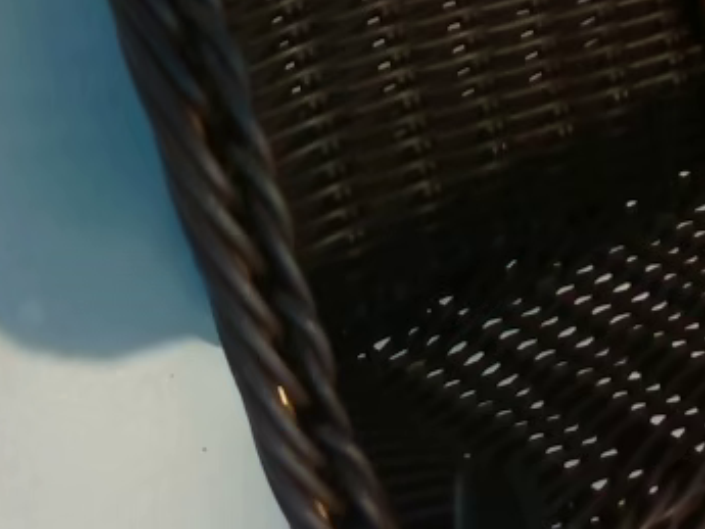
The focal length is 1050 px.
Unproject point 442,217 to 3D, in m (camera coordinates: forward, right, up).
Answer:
(0.248, 0.021, 0.011)

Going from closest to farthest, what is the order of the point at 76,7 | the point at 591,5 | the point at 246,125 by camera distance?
the point at 246,125
the point at 76,7
the point at 591,5

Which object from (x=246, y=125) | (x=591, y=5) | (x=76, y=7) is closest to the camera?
(x=246, y=125)

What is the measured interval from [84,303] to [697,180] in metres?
0.16

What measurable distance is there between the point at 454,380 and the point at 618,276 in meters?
0.05

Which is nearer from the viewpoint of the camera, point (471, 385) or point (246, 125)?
point (246, 125)

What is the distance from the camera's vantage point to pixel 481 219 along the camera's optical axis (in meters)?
0.25

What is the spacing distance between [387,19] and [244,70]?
92 mm

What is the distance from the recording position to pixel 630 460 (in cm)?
20.5

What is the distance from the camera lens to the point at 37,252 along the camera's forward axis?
0.21 m

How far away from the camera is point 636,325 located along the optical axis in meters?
0.24

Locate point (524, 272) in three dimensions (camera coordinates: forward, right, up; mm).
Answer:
(254, 41, -2)

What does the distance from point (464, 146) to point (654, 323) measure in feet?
0.19

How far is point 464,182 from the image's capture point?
24.9cm

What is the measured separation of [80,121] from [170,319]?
0.05m

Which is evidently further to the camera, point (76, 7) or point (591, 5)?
point (591, 5)

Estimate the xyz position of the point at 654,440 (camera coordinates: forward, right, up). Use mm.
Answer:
(209, 58, -33)

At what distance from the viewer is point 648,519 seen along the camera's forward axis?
0.637 ft

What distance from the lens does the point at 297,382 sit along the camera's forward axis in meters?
0.16

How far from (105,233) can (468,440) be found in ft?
0.28

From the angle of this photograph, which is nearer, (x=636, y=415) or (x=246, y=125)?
(x=246, y=125)

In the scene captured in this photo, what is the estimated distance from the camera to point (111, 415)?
0.754 ft

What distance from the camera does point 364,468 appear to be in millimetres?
169
